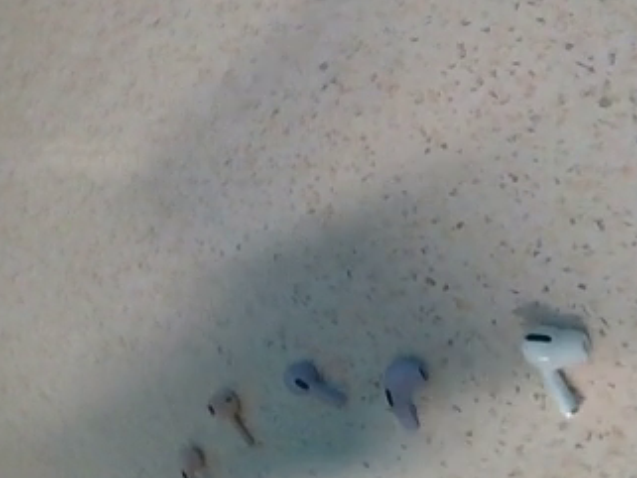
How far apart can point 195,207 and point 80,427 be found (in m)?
0.232

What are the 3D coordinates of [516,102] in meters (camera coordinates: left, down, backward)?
(-0.071, -0.049, -0.278)

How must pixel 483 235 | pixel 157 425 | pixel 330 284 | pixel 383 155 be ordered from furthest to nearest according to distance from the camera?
pixel 157 425 → pixel 330 284 → pixel 383 155 → pixel 483 235

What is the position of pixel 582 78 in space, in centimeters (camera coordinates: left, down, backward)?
(-8.8, -5.4, -26.0)

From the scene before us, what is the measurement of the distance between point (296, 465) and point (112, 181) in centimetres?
21.1

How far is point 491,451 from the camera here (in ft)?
1.017

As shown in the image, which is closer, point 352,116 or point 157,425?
point 352,116

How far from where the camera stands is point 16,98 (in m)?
0.568

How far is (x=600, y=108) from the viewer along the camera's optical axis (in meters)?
0.257

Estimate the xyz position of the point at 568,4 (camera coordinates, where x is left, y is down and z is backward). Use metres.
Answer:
(-0.084, -0.079, -0.259)

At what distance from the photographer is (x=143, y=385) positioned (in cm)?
49.1

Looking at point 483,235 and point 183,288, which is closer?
point 483,235

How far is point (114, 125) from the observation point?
474mm

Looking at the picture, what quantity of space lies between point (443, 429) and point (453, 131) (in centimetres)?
12.2

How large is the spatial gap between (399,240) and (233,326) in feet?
0.420

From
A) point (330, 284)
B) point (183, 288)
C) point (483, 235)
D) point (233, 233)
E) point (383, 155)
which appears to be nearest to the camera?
point (483, 235)

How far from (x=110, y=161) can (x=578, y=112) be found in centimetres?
31.1

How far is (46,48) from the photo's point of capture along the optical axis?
0.524m

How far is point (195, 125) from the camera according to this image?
415mm

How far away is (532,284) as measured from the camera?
0.286 m

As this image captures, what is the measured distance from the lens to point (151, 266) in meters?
0.466

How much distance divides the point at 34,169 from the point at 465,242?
37.4 cm

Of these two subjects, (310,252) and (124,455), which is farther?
(124,455)
